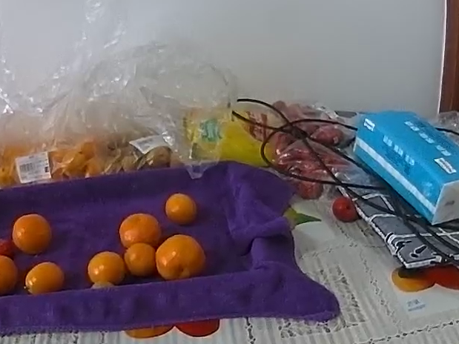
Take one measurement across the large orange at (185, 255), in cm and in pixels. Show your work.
True size ≈ 4.4 cm
Edges: (156, 262), (203, 251)
Size in pixels = √((203 − 156)² + (262 − 251)²) = 48 px
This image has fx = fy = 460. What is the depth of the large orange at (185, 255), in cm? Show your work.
Depth = focal length × true size / size in pixels = 460 × 4.4 / 48 = 42.2 cm
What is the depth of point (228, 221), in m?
0.480
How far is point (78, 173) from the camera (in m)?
0.588
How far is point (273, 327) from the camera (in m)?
0.371
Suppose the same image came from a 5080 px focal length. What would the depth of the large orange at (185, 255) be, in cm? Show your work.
Depth = focal length × true size / size in pixels = 5080 × 4.4 / 48 = 465.7 cm
